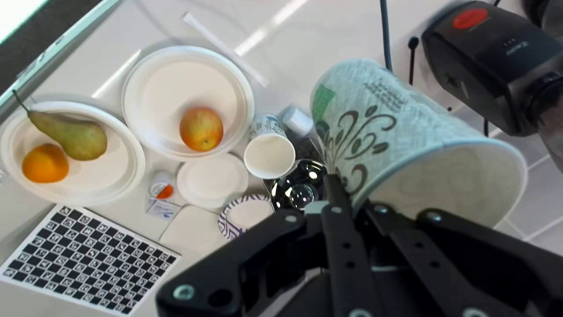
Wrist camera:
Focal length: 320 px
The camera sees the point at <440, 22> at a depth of 58.5 centimetres.
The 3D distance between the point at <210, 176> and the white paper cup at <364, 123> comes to 57.2 centimetres.
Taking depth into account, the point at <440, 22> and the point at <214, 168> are 51.1 centimetres apart.
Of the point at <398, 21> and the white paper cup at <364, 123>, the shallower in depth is the white paper cup at <364, 123>.
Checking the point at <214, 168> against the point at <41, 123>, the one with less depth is the point at <41, 123>.
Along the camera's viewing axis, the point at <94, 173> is 61.6 centimetres out.
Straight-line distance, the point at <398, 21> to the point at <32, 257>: 84.1 centimetres.
